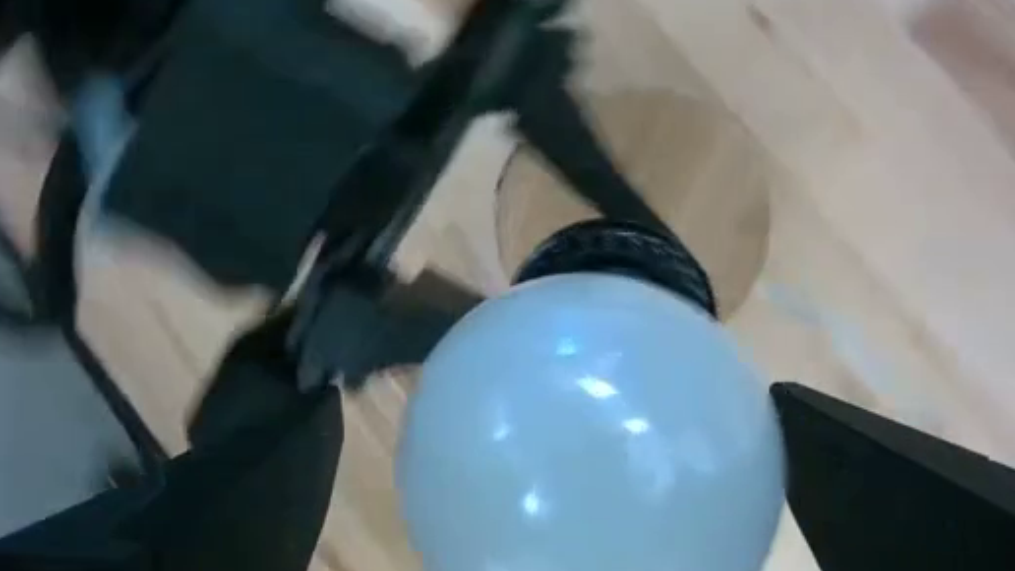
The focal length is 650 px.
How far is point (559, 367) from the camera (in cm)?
8.7
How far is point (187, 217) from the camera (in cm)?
10.6
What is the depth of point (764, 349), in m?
0.38
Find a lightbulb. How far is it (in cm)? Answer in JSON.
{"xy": [587, 469], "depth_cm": 8.5}
